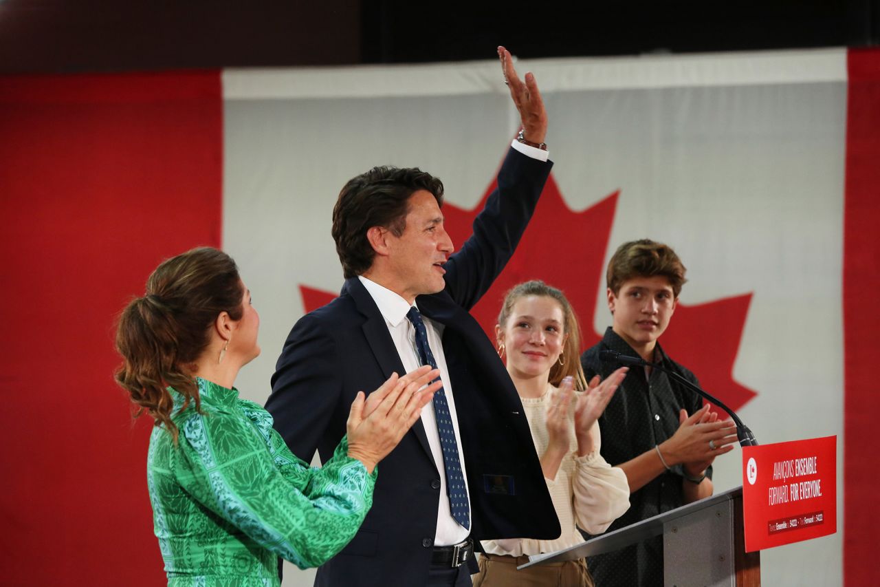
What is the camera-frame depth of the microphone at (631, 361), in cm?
629.3
